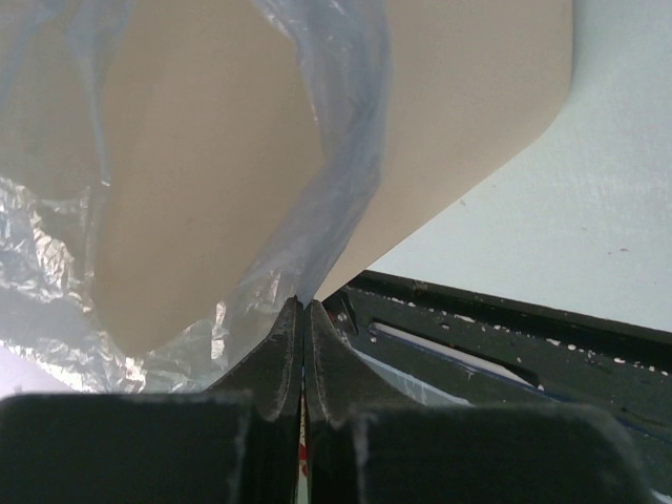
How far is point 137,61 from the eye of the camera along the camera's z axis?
0.367 feet

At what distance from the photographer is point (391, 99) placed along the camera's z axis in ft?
0.534

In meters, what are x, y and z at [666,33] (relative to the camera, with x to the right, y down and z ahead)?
(0.151, -0.100, 0.215)

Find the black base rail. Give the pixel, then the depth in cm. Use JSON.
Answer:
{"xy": [531, 348], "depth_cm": 38.6}

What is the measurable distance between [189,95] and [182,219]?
3.5cm

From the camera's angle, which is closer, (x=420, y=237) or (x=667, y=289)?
(x=667, y=289)

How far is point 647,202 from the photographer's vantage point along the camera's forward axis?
25.9 cm

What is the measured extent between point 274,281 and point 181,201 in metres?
0.037

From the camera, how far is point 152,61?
0.113m

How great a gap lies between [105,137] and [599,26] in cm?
24.1

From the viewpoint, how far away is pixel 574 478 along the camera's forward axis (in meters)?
0.030

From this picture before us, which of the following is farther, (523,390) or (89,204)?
(523,390)

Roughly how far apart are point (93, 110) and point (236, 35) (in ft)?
0.142

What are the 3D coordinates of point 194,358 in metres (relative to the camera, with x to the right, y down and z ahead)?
(-0.043, 0.032, 0.135)

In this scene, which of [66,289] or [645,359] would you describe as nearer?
[66,289]

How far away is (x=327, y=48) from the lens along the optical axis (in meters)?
0.142

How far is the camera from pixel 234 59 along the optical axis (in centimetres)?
12.4

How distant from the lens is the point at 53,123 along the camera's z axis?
0.113m
